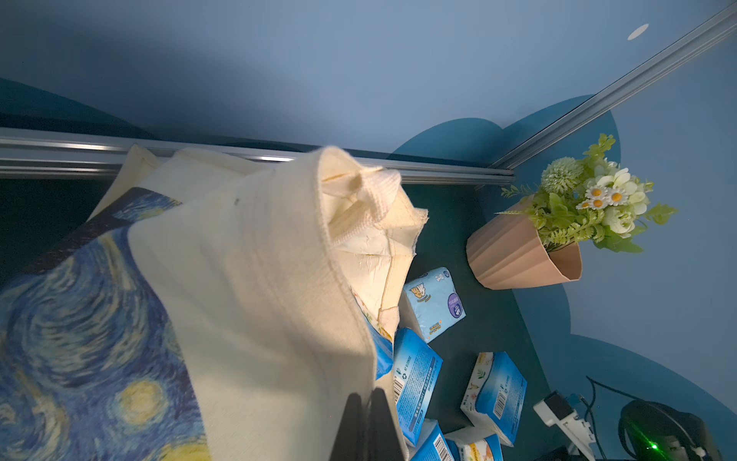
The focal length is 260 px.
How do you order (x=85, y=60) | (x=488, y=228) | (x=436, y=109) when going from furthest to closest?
(x=488, y=228), (x=436, y=109), (x=85, y=60)

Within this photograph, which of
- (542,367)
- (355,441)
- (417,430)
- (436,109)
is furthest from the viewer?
(542,367)

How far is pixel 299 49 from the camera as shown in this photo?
26.8 centimetres

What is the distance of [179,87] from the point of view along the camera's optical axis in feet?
0.875

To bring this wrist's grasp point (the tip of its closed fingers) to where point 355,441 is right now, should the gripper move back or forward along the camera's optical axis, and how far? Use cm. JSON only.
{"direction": "back", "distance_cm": 2.7}

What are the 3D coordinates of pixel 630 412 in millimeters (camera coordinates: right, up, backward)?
(364, -223, -350)

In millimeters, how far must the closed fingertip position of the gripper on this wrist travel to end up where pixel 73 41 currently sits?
322

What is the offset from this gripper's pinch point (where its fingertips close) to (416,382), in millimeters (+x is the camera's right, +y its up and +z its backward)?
(78, -150, -287)

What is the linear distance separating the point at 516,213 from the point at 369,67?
0.407 m

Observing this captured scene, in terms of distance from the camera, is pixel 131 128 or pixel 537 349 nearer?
pixel 131 128

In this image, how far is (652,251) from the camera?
0.532 m

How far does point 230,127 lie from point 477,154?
23.01 inches

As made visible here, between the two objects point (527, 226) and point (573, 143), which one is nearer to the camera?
point (527, 226)

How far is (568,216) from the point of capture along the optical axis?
449mm

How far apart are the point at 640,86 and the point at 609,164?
9.00 inches

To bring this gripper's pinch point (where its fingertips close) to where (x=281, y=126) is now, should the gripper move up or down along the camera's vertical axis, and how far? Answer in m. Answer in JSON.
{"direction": "up", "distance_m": 0.196}

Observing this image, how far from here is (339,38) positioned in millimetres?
269

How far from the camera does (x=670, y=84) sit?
50.7 centimetres

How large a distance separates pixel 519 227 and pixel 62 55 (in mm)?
666

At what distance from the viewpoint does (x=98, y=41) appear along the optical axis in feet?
0.687

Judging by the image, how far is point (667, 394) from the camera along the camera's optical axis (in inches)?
21.25

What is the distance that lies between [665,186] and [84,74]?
3.019 ft

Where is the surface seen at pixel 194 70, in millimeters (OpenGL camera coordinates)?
(-168, 155, -255)

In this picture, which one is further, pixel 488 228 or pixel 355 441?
pixel 488 228

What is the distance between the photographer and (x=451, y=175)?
2.015ft

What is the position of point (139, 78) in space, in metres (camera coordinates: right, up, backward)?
(-0.216, 0.144, -0.247)
